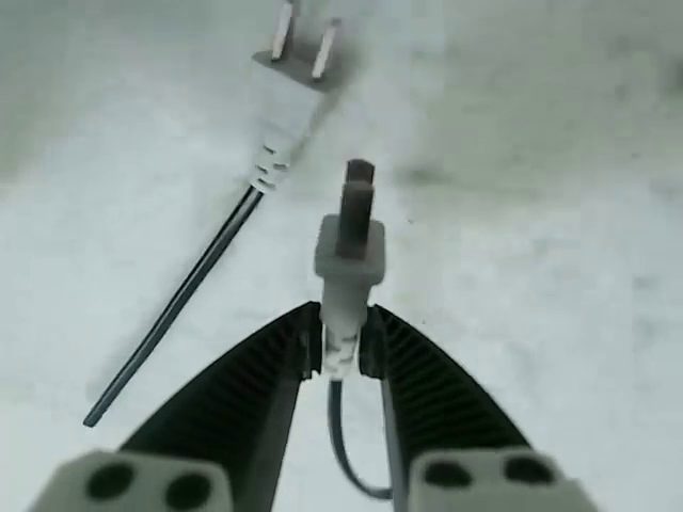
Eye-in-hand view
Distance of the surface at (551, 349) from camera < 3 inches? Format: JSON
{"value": false}
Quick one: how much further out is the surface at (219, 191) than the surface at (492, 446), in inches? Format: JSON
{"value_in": 2.9}
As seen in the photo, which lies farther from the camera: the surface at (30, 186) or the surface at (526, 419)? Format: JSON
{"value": "surface at (526, 419)"}
